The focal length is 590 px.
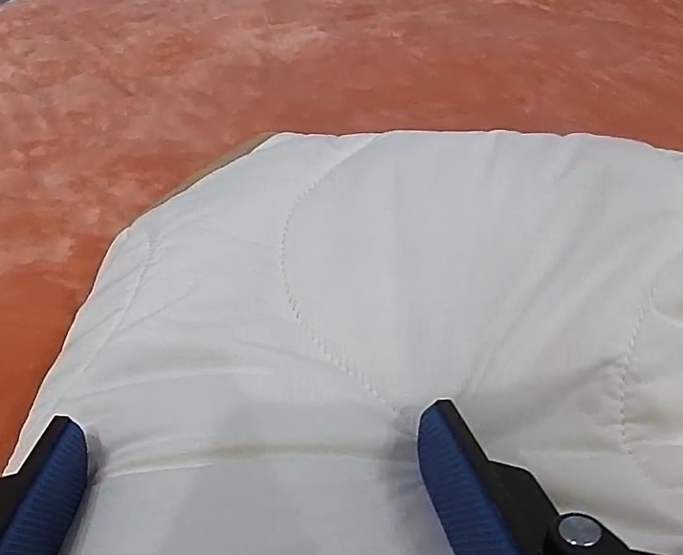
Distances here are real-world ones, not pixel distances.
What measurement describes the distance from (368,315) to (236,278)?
3.4 centimetres

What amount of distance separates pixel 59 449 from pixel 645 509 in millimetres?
111

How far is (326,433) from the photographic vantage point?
0.378 feet

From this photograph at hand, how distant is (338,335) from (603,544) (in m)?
0.076

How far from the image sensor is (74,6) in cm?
51.0

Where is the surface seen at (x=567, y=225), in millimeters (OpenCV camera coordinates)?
(57, -13, 140)

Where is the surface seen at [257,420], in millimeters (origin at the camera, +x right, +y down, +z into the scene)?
(-16, 29, 116)

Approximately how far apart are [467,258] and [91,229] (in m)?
0.172

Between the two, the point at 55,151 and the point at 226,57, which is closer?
the point at 55,151

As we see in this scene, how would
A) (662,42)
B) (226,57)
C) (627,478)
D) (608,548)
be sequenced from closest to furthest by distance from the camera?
1. (608,548)
2. (627,478)
3. (226,57)
4. (662,42)

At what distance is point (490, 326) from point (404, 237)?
33 mm

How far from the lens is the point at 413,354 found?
12.9 centimetres

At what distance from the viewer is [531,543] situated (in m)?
0.076

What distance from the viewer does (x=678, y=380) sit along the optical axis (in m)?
0.108

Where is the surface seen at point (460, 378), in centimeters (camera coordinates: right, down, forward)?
(2.6, 2.2, 12.5)

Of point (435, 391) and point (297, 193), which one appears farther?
point (297, 193)

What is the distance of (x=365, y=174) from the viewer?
164 millimetres

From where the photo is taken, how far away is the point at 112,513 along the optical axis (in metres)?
0.096

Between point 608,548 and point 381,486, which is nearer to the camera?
point 608,548

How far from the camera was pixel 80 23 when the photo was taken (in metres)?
0.463

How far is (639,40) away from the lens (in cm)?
51.7

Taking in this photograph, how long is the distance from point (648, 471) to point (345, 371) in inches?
2.70

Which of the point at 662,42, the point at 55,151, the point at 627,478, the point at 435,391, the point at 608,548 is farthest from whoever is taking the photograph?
the point at 662,42
